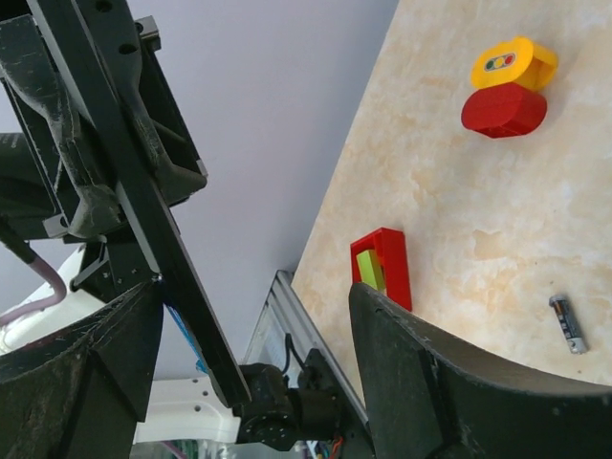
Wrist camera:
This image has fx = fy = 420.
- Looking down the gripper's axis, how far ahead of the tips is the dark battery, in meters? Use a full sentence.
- In the pointing direction, the distance still to close between the jaws and the dark battery is 0.077 m.
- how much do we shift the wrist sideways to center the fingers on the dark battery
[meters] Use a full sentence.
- The left/right displacement of the dark battery relative to the tool tip is 0.223 m to the right.
